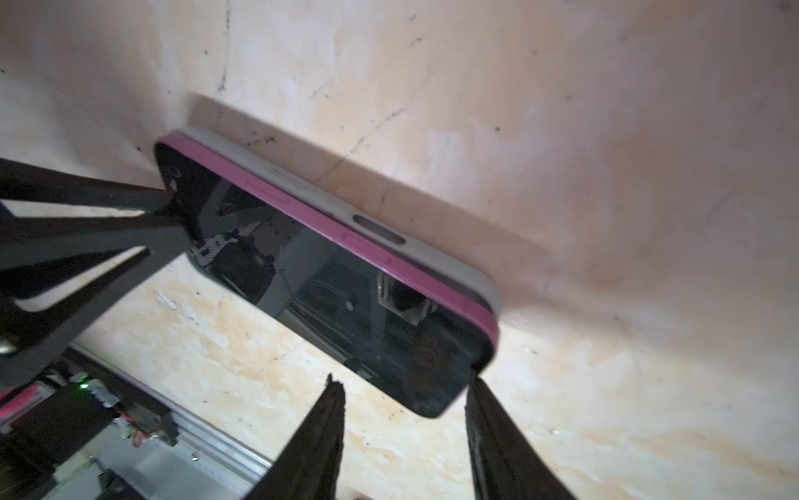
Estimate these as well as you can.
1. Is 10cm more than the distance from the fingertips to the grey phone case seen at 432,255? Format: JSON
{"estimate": true}
